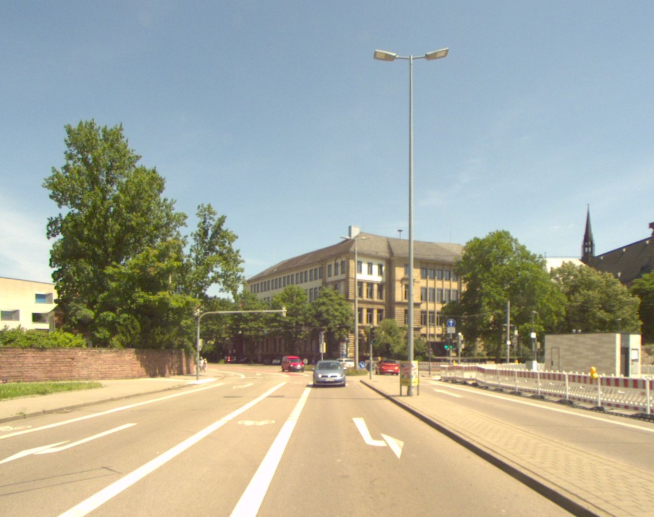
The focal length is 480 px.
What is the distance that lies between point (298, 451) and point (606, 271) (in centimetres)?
7932

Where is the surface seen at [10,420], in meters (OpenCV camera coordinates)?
(-8.77, 4.43, 12.55)

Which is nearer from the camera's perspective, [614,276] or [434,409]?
[434,409]

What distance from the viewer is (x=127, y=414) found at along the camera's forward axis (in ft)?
48.1

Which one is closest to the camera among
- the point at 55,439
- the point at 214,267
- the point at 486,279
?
the point at 55,439

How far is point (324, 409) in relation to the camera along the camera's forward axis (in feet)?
48.9

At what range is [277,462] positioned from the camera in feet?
24.0

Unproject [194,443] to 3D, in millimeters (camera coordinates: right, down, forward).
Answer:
(-2705, 3729, 9205)

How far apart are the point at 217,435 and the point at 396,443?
4137 mm

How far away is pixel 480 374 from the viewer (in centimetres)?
2635

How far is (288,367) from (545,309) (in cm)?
3846

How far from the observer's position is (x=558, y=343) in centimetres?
2551

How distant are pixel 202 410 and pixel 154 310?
984 inches

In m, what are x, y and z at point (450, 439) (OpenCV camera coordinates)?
(2.29, 3.33, 8.44)

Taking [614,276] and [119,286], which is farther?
[614,276]

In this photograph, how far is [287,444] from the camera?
29.0 ft

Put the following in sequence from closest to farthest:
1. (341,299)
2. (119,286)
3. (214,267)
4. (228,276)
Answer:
(119,286) < (228,276) < (214,267) < (341,299)

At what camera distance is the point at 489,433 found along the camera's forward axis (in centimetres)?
875

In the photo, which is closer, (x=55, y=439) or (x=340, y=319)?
(x=55, y=439)

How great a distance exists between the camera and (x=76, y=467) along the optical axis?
725 centimetres

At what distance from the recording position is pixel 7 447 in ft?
30.1

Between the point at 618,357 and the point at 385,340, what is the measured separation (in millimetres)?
54307

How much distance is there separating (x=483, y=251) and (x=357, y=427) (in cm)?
6873
